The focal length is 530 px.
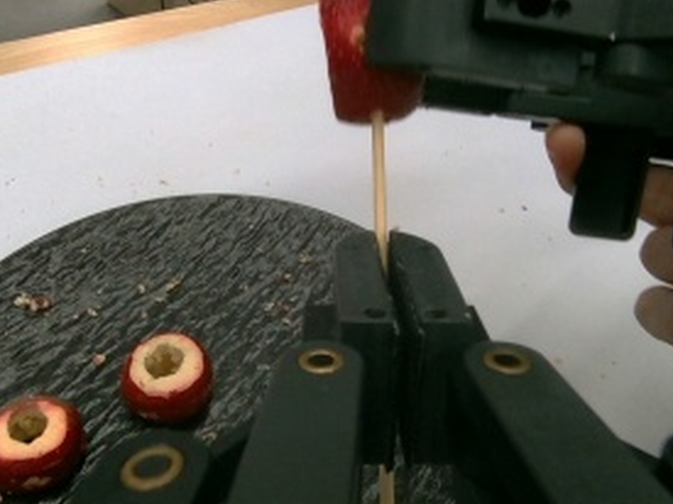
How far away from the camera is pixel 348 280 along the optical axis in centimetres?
9.0

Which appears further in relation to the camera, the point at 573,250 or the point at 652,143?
the point at 573,250

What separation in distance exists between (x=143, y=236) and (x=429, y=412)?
0.631ft

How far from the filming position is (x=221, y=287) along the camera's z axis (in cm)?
23.1

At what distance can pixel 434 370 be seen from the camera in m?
0.08

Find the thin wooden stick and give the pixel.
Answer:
[378,184]

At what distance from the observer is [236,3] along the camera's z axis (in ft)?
1.66

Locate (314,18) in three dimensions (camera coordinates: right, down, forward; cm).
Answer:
(-2.0, -21.4, 48.3)

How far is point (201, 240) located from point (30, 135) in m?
0.15

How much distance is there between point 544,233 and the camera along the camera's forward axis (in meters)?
0.30

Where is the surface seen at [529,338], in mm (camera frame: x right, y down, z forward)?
(89, 40, 246)

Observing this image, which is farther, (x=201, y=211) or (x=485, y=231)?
(x=485, y=231)

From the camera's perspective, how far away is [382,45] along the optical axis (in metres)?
0.10

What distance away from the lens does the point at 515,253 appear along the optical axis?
28.8 centimetres

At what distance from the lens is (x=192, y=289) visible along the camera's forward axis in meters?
0.23

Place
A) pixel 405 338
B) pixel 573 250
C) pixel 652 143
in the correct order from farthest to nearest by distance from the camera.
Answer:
1. pixel 573 250
2. pixel 652 143
3. pixel 405 338

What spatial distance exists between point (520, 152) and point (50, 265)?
0.955 ft

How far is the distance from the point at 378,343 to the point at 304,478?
0.03m
